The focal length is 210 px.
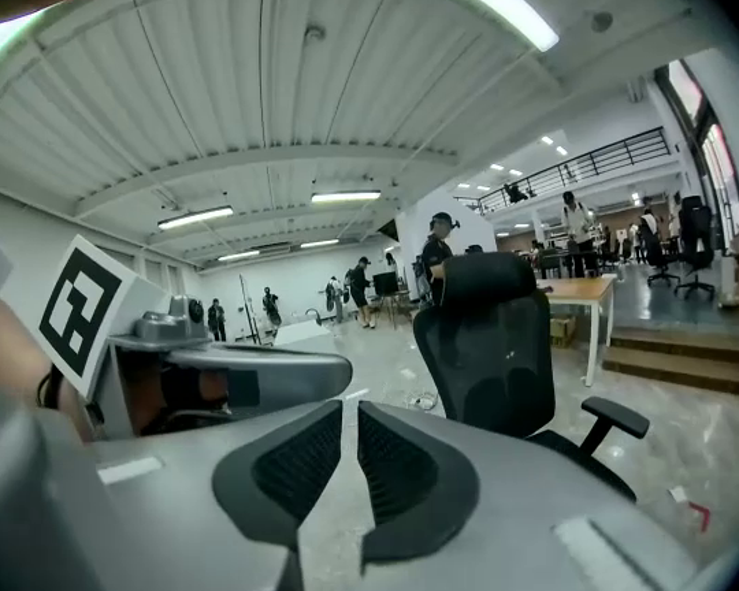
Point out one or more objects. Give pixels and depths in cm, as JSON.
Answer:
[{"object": "chair", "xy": [497, 353], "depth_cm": 61.6}]

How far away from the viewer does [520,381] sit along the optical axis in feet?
1.96

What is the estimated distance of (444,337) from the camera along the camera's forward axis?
24.82 inches

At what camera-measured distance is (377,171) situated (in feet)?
10.26

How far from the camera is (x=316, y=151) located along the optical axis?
2146mm

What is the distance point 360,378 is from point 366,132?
2.98 metres

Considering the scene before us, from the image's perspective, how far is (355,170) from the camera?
116.23 inches

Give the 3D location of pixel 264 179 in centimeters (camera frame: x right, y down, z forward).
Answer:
(-150.4, -170.4, 258.0)

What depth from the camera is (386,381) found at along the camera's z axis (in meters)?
2.22

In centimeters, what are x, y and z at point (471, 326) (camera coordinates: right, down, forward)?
(33.2, 9.9, 63.6)

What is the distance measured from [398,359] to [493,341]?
2.25 metres

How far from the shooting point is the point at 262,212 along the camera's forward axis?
3599 millimetres

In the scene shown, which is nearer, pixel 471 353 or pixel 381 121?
pixel 471 353

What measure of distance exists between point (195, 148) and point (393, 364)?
3.43 m

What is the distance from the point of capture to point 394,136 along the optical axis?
7.484 feet

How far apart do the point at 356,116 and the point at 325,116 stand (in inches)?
13.31

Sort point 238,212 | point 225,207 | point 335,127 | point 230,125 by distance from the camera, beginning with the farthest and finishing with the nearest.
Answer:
point 238,212 → point 225,207 → point 335,127 → point 230,125

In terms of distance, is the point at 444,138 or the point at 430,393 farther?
the point at 444,138
